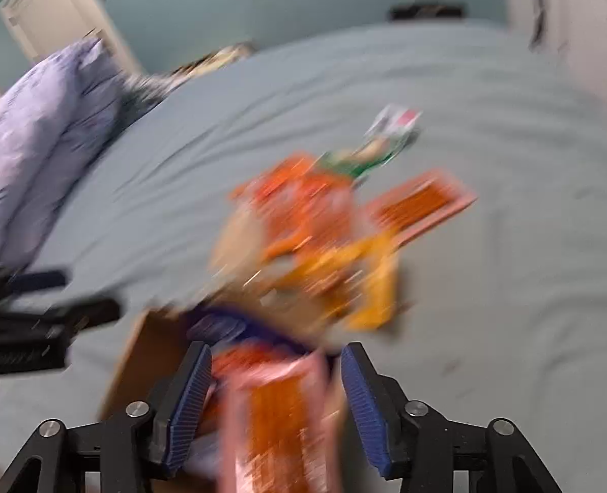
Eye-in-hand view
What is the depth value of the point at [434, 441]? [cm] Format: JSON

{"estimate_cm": 6.2}

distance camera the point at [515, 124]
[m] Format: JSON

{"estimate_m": 0.342}

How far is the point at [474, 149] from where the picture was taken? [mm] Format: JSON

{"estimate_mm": 335}

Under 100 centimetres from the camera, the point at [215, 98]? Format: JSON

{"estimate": true}

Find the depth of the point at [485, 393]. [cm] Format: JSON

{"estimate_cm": 18.3}

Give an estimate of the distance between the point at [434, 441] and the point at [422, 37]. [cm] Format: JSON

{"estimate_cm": 84.6}

